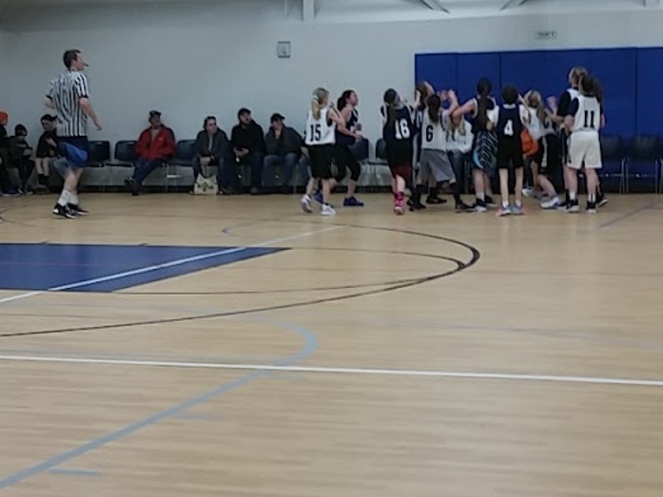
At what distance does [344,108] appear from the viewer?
1398 cm

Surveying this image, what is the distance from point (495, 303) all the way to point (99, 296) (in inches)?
95.8

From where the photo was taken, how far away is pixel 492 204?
14.8 meters

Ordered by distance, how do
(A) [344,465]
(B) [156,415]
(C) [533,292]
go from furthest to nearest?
(C) [533,292] > (B) [156,415] > (A) [344,465]

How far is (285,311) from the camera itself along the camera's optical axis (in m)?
6.91

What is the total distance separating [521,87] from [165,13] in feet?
19.8

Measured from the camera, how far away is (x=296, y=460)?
12.5ft

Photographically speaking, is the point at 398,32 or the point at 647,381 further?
the point at 398,32

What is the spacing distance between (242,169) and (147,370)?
564 inches

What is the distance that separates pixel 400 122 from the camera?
13686 mm

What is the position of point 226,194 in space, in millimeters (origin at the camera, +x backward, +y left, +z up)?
(-19042, 1612, 835)

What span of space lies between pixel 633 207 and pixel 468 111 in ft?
7.50

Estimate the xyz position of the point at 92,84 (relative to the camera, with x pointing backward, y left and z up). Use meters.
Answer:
(-20.49, 3.97, 2.74)

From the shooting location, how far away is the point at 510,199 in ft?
53.8

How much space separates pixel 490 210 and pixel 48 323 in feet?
27.8

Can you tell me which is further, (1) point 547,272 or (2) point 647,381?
(1) point 547,272

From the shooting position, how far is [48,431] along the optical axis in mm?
4226

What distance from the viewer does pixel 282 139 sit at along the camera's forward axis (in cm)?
1901

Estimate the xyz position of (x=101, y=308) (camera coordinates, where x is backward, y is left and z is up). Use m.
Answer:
(-7.13, 1.33, -0.35)

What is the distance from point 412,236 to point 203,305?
4386 mm

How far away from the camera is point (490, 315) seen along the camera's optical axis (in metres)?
6.67

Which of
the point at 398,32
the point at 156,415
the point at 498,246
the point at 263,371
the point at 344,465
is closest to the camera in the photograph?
the point at 344,465

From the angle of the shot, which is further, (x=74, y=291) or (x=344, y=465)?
(x=74, y=291)
